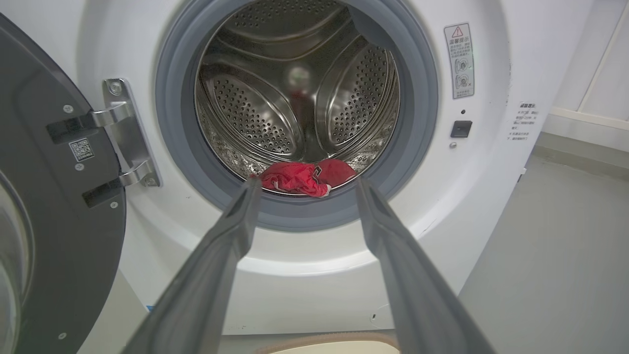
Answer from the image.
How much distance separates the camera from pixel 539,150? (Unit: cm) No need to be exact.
126
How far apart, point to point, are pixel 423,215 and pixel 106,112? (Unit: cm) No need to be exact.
43
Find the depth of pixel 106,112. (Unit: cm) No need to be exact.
25
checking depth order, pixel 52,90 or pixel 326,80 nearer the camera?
pixel 52,90
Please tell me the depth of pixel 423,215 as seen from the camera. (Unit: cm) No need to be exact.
37
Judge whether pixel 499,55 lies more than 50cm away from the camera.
No.
